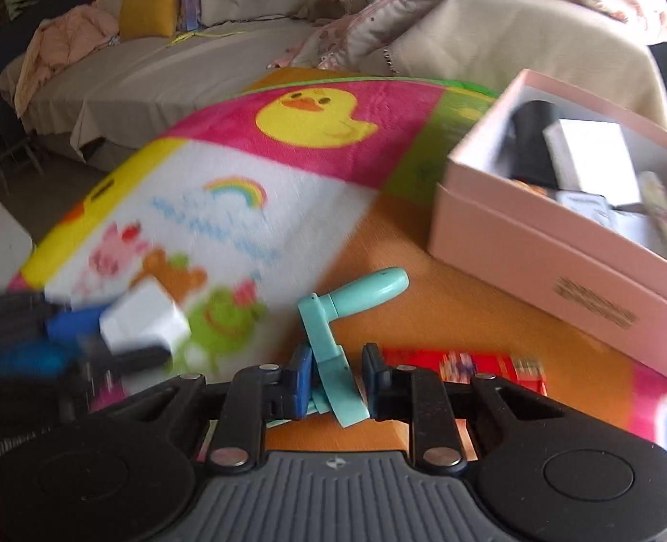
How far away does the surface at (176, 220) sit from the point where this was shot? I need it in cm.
~24 centimetres.
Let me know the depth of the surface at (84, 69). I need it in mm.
~1032 millimetres.
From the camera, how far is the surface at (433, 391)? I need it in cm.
~8 centimetres.
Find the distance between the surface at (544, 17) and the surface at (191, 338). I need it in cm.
~44 centimetres.
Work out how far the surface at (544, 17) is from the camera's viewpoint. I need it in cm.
~26 centimetres.
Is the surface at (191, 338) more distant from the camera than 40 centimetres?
No.
